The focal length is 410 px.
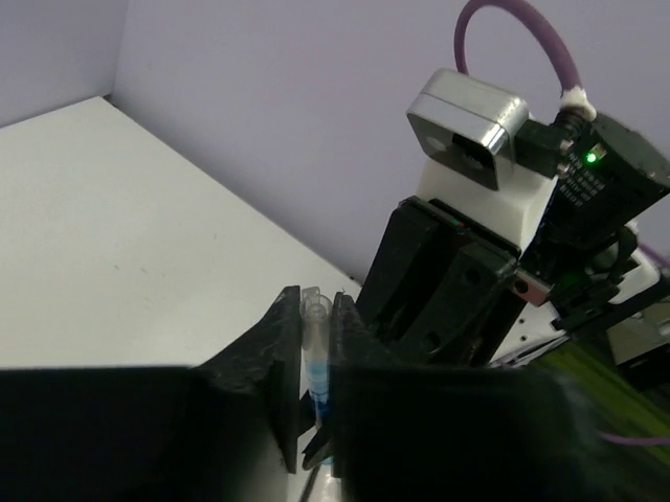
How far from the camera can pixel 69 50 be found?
2.217 feet

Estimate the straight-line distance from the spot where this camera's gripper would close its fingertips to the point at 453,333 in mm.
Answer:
66

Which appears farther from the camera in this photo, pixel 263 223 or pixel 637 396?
pixel 637 396

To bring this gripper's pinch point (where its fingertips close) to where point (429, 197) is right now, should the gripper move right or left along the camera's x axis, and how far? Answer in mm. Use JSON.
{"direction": "right", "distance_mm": 53}

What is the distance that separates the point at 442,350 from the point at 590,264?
15.6 cm

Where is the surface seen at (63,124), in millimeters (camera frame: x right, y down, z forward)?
(-479, -229, 717)

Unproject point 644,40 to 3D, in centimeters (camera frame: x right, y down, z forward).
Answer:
(39.6, -27.5, 52.2)

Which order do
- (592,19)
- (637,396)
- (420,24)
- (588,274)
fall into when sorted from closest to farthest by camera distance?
1. (588,274)
2. (592,19)
3. (420,24)
4. (637,396)

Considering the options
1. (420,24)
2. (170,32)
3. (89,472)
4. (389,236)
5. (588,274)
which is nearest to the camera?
(89,472)

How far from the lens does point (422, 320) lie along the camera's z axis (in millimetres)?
184

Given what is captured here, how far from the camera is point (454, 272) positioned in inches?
6.92

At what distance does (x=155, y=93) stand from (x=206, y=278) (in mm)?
408

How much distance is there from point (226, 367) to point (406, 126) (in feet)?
2.20

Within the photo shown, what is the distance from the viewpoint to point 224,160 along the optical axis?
2.762 ft

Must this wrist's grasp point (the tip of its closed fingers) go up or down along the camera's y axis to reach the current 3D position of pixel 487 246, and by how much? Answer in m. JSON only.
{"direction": "up", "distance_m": 0.020}

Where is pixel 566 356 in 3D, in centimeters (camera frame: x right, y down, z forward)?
(147.7, 64.8, 259.9)

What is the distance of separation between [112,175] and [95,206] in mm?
81

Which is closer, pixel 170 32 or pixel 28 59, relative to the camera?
pixel 28 59

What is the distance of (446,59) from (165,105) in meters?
0.54

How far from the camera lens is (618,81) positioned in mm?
557

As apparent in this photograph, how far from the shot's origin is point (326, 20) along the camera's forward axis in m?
0.64

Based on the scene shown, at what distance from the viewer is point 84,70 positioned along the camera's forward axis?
0.73m

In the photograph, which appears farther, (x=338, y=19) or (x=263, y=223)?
(x=263, y=223)

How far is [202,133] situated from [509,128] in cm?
77.8

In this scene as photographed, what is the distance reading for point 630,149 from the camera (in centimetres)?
20.6

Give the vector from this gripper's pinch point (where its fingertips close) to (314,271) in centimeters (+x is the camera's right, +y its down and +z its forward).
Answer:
(-3.4, 1.7, 66.8)

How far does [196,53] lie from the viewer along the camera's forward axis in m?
0.74
